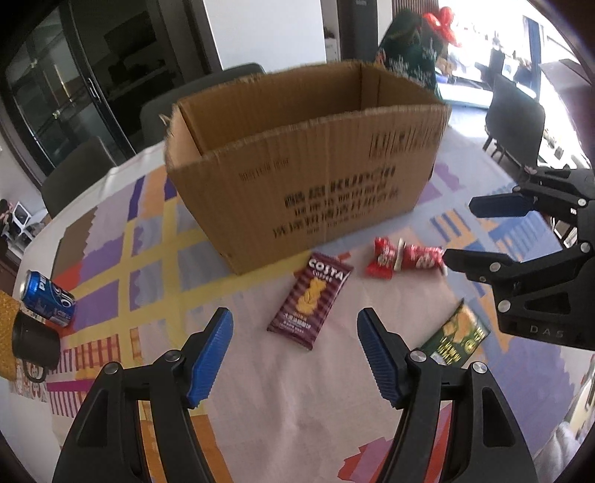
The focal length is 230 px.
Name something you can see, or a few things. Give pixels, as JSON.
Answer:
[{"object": "window", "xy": [521, 55]}]

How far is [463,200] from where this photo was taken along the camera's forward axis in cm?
26.1

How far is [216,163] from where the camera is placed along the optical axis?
0.120 m

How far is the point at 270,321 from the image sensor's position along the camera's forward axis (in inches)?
8.30

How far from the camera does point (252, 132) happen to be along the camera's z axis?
247 millimetres

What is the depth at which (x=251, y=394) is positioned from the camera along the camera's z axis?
17.7 cm

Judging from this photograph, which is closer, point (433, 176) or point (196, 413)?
point (196, 413)

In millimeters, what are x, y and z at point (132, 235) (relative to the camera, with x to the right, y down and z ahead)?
(-262, -28, 301)

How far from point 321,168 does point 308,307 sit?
0.401 ft

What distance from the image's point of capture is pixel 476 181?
0.908ft

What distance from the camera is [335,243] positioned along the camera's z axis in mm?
246

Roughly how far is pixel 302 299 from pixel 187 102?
0.239 metres

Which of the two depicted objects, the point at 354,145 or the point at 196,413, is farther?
the point at 196,413

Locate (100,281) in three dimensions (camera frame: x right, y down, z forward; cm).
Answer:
(-30.7, 4.6, 26.3)

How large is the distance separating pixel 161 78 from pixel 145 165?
2.816m

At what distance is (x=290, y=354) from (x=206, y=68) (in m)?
1.370

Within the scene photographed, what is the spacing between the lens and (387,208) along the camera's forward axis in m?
0.229

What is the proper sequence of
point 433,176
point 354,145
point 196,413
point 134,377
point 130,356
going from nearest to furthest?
point 134,377
point 354,145
point 196,413
point 130,356
point 433,176
